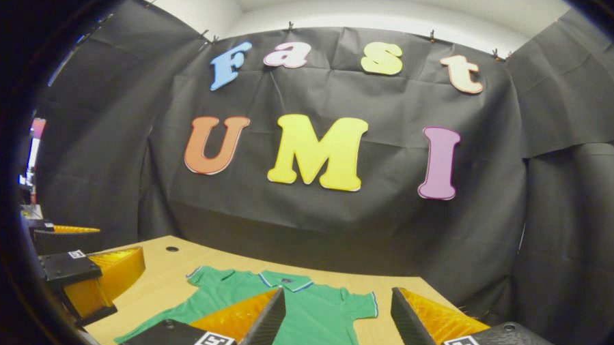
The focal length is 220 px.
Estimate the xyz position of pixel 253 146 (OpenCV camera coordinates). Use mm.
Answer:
(-226, -126, 885)

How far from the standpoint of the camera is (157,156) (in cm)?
89.5

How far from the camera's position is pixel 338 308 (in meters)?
0.45

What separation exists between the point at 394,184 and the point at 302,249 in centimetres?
43.2

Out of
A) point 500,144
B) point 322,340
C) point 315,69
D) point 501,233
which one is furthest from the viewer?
point 315,69

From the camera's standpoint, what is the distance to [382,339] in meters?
0.31

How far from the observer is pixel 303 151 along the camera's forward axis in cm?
83.6

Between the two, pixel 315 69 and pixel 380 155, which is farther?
pixel 315 69

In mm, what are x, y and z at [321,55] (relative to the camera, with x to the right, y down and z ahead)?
(44, -679, 960)

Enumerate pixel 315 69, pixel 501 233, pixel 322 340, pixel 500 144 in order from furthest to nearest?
pixel 315 69 > pixel 500 144 > pixel 501 233 > pixel 322 340

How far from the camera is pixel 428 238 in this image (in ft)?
2.23

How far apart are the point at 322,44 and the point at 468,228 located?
1.20m

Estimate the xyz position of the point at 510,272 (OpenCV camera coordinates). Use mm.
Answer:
(817, 443, 497)

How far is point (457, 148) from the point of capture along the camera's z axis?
68.7 centimetres

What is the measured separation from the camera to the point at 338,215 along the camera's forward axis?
2.461 feet

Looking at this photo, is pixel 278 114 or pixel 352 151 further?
pixel 278 114

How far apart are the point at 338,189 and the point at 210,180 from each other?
0.53 m

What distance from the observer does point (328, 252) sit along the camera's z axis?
75.3cm

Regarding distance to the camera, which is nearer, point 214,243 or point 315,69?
point 214,243

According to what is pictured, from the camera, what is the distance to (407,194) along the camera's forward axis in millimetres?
706

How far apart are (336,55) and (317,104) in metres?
0.36

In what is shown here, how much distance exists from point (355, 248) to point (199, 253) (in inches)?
23.89

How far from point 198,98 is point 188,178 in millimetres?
490
